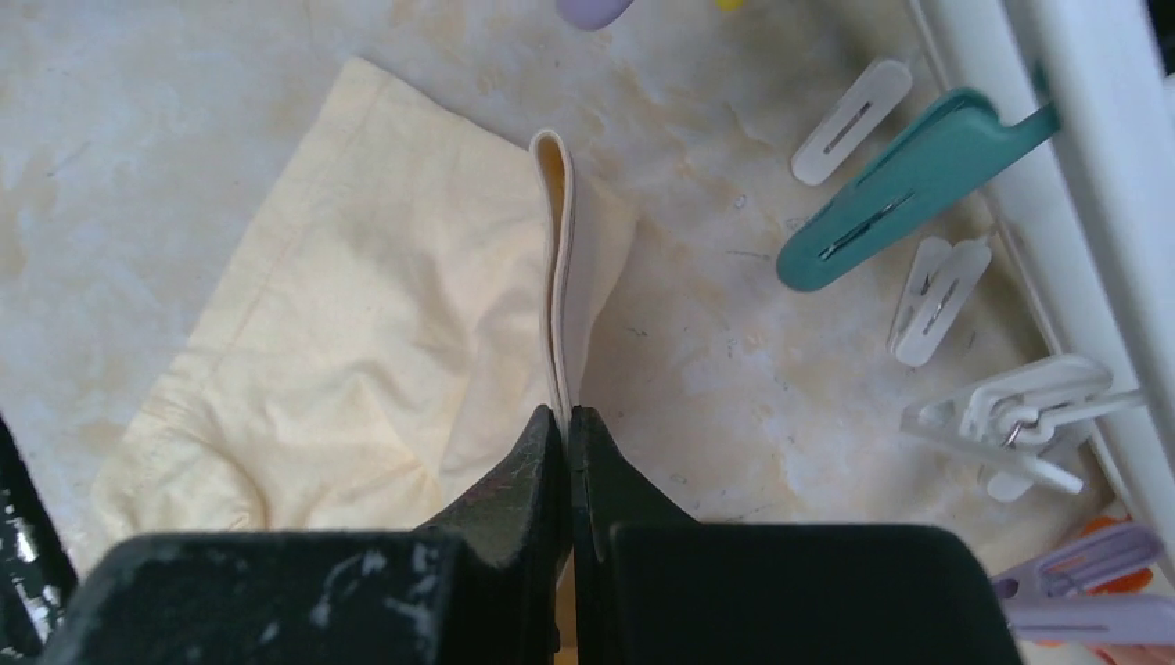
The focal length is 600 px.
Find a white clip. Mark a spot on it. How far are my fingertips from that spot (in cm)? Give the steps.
Where the fingertips would meet: at (571, 419), depth ≈ 14.9 cm
White clip: at (948, 266), depth ≈ 25.3 cm
Ahead = object depth - fingertip depth = 25.3 - 14.9 = 10.4 cm
Right of the fingertips ≈ 15.7 cm
Down from the fingertips ≈ -5.0 cm
Total distance = sqrt(ahead^2 + right^2 + down^2) = sqrt(10.4^2 + 15.7^2 + (-5.0)^2) = 19.5 cm
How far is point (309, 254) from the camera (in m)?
0.23
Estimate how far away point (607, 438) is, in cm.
12.1
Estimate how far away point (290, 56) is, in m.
0.23
